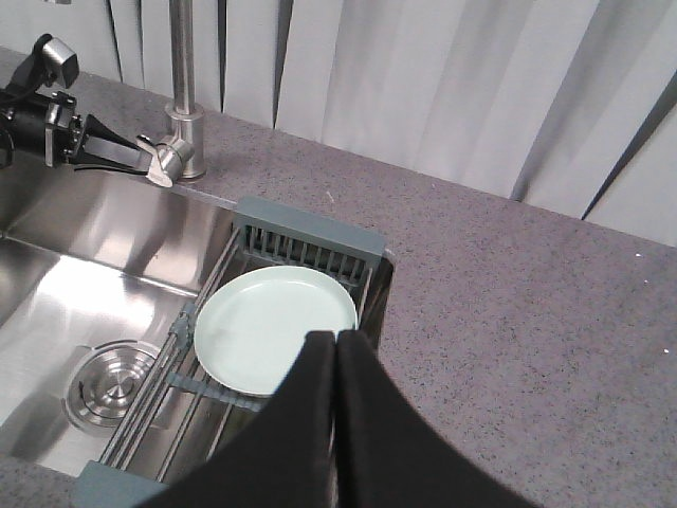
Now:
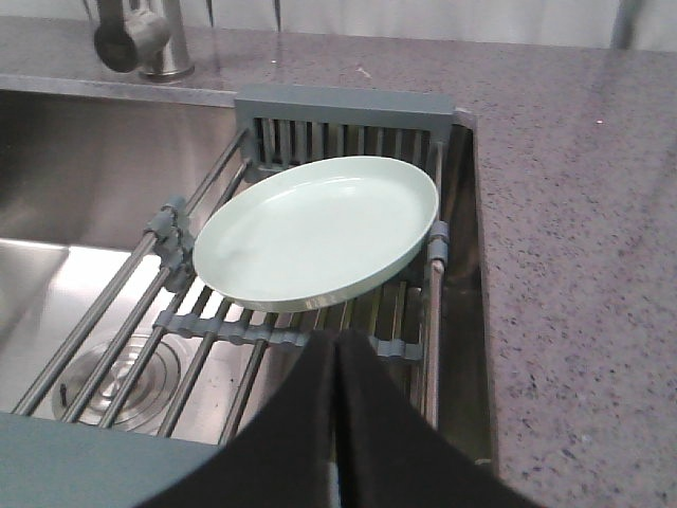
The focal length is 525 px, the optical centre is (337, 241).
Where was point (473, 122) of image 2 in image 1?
[394, 263]
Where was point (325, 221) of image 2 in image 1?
[283, 317]
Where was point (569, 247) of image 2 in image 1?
[419, 389]
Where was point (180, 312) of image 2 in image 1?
[180, 373]
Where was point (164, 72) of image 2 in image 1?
[185, 175]
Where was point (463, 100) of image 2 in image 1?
[392, 241]
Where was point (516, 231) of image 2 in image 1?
[393, 371]
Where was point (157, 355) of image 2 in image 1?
[148, 371]
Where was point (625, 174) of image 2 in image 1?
[471, 333]
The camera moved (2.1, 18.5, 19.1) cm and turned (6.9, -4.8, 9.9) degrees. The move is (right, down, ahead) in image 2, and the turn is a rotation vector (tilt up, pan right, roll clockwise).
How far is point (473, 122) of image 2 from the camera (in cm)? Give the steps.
Match in image 1: (394, 263)
Lens distortion: small
With the camera's turn undone = (394, 263) rotated by (-6.9, 4.8, -9.9) degrees = (448, 313)
Parallax in y = 313 - 122 = 191 px
Pixels from centre = 313 - 241 = 72 px
Depth = (focal length × move down - pixels from centre × move ahead) / parallax = (525 × 18.5 - 72 × 19.1) / 191 = (9712.5 - 1375.2) / 191 = 8337.3 / 191 = 43.7 cm
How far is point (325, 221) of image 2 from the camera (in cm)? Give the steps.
Match in image 1: (283, 317)
Lens distortion: small
With the camera's turn undone = (283, 317) rotated by (-6.9, 4.8, -9.9) degrees = (346, 387)
Parallax in y = 387 - 221 = 166 px
Pixels from centre = 387 - 241 = 146 px
Depth = (focal length × move down - pixels from centre × move ahead) / parallax = (525 × 18.5 - 146 × 19.1) / 166 = (9712.5 - 2788.6) / 166 = 6923.9 / 166 = 41.7 cm
